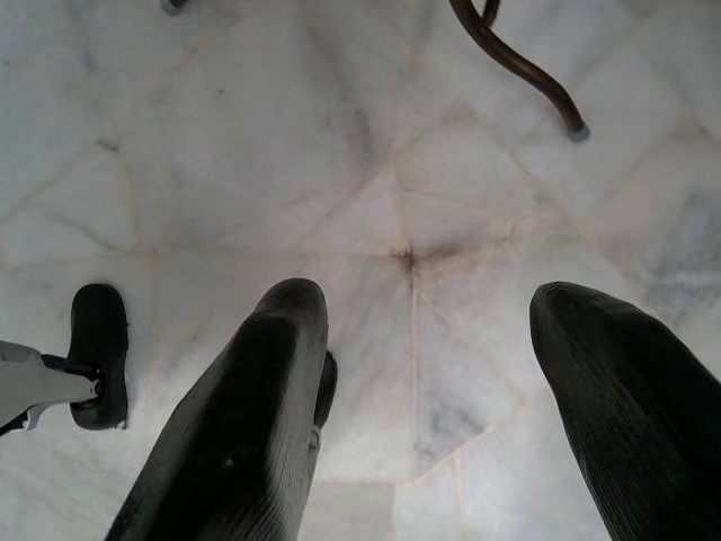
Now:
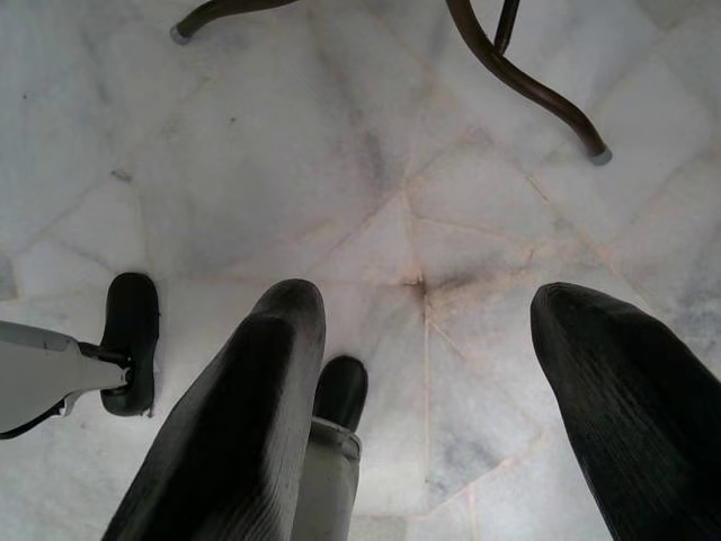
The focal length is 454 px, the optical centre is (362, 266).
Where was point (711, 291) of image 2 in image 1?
[681, 264]
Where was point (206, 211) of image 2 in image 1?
[195, 182]
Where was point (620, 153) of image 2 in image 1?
[597, 131]
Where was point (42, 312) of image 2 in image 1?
[24, 283]
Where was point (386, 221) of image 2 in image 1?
[375, 194]
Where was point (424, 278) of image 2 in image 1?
[411, 250]
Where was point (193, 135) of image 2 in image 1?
[182, 107]
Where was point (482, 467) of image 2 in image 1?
[468, 433]
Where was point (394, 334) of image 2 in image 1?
[383, 304]
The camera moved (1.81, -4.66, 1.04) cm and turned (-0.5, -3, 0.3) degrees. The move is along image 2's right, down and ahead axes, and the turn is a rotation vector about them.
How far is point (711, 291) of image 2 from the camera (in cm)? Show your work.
Match in image 1: (681, 264)
Lens distortion: small
With the camera's turn undone = (681, 264) rotated by (0.5, 3, -0.3) degrees = (718, 258)
Parallax in y = 258 - 291 = -33 px
Pixels from centre = 258 - 266 = -8 px
Depth = (focal length * move down - pixels from centre * move ahead) / parallax = (454 * (-4.66) - (-8) * 1.04) / (-33) = (-2115.64 - (-8.32)) / (-33) = -2107.32 / (-33) = 63.9 cm
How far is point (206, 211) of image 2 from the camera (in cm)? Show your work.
Match in image 1: (195, 182)
Lens distortion: small
With the camera's turn undone = (195, 182) rotated by (0.5, 3, -0.3) degrees = (221, 180)
Parallax in y = 180 - 211 = -31 px
Pixels from centre = 180 - 266 = -86 px
Depth = (focal length * move down - pixels from centre * move ahead) / parallax = (454 * (-4.66) - (-86) * 1.04) / (-31) = (-2115.64 - (-89.44)) / (-31) = -2026.2 / (-31) = 65.4 cm
